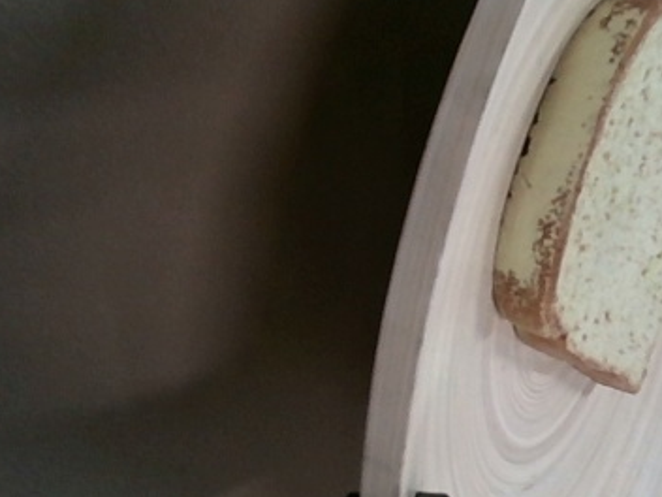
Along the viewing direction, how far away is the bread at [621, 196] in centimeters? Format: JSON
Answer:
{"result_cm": 18.7}
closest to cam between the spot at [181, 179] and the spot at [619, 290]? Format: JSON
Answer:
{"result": "spot at [181, 179]"}
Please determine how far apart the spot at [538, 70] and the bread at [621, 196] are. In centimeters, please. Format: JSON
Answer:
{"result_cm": 4.4}
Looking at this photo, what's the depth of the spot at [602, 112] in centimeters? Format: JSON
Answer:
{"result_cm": 16.9}
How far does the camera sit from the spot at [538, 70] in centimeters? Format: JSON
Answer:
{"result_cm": 16.9}
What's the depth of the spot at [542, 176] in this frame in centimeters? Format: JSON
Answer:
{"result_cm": 17.2}
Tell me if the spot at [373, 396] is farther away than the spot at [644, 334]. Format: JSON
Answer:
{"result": false}
